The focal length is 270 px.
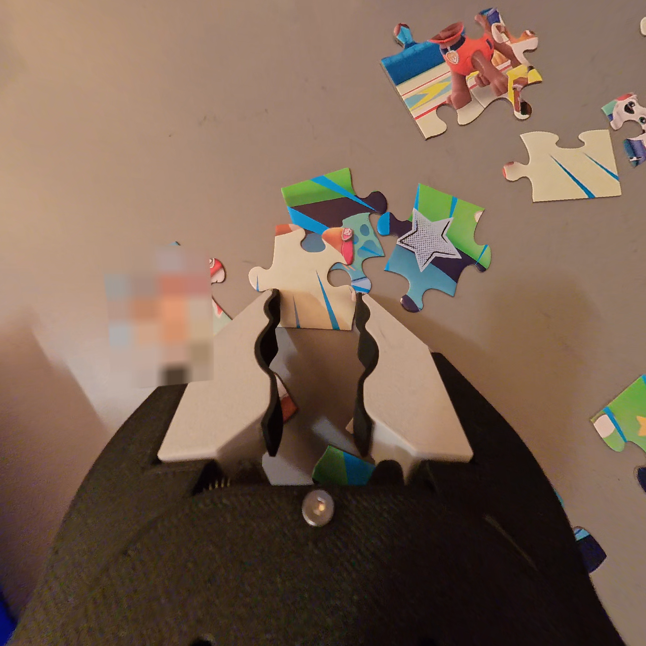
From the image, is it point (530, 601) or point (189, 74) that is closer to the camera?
point (530, 601)

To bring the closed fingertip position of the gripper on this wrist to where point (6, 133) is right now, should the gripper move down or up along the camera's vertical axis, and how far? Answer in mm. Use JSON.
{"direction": "up", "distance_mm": 95}

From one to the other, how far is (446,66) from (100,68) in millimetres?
212

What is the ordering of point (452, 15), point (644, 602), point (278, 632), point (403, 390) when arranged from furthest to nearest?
1. point (452, 15)
2. point (644, 602)
3. point (403, 390)
4. point (278, 632)

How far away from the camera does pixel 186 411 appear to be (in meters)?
0.072

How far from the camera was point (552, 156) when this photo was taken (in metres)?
0.168

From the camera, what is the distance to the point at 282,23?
0.170m

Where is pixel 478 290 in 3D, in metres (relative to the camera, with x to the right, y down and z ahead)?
(0.091, -0.019, 0.158)

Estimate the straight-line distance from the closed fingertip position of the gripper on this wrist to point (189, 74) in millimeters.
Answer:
159

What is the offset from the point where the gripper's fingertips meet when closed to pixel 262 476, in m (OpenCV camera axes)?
(-0.013, 0.048, -0.093)

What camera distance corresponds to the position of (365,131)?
16.6cm

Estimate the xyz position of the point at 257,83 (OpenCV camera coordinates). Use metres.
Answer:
(-0.040, -0.146, 0.166)

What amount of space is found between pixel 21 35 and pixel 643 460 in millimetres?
439

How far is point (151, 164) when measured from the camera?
15.8cm

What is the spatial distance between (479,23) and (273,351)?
9.77 inches

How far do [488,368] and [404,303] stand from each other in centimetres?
6.0

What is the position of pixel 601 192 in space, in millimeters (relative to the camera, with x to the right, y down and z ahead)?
(172, -80, 167)

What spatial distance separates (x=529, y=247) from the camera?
0.531ft

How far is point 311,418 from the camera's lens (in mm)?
147

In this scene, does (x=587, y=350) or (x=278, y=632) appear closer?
(x=278, y=632)

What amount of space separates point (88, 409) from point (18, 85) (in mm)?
194

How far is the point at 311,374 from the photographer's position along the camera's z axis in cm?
14.9

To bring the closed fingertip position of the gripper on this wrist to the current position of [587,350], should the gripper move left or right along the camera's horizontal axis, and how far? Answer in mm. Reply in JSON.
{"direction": "right", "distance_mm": 153}

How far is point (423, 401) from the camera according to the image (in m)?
0.076

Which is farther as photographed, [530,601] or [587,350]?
[587,350]

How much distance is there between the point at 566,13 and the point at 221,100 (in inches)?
9.16

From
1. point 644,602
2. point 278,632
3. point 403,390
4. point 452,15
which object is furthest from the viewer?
point 452,15
